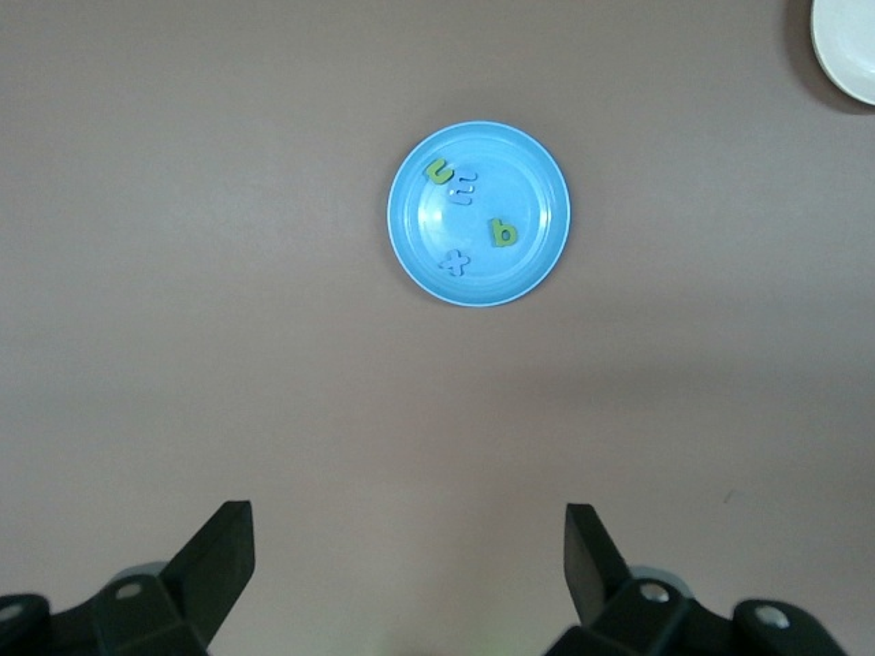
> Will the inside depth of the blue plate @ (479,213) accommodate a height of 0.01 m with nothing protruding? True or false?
true
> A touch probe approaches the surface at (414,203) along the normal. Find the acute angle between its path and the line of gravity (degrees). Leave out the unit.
20
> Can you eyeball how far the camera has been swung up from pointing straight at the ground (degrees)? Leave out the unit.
9
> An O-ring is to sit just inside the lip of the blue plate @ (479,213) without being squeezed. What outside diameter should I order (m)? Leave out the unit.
0.19
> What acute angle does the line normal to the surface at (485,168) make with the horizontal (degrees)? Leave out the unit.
86
